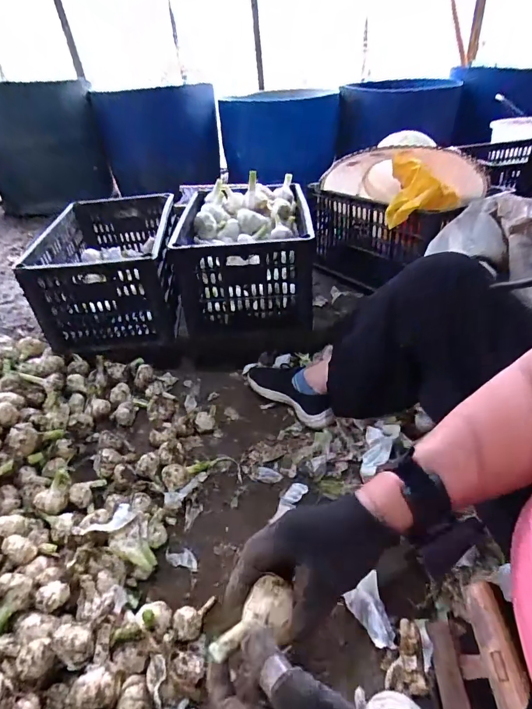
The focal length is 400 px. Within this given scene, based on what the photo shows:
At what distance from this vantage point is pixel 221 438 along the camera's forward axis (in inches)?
32.54

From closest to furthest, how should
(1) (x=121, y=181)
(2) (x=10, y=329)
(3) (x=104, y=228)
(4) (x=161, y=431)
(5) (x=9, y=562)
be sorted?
(5) (x=9, y=562), (4) (x=161, y=431), (2) (x=10, y=329), (3) (x=104, y=228), (1) (x=121, y=181)

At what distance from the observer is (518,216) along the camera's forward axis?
30.42 inches

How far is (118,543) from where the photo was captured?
0.610 m

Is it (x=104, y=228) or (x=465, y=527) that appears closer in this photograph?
(x=465, y=527)

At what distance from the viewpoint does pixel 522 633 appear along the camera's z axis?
0.296m

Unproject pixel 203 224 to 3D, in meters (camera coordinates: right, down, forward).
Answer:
(-0.154, -0.317, 0.971)

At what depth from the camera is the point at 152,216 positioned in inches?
45.34

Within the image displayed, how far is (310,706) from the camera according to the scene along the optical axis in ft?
0.824

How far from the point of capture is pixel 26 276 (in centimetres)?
81.4

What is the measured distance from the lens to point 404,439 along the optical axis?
0.705m

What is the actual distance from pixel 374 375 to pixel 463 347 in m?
0.144

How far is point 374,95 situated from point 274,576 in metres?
2.018

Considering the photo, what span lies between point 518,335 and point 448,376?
4.59 inches

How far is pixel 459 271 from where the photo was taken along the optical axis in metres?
0.548

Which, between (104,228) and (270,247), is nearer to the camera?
(270,247)

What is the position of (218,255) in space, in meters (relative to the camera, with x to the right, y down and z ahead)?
(-0.098, -0.202, 0.810)

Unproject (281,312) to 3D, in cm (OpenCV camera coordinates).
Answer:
(3.6, -9.7, 91.1)

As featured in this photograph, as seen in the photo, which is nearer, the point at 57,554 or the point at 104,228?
the point at 57,554

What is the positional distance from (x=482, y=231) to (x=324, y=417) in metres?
0.485

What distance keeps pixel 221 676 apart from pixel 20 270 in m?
0.804

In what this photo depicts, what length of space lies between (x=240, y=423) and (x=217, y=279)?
0.312m

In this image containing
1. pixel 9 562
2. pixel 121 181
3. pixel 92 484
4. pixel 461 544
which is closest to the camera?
pixel 461 544
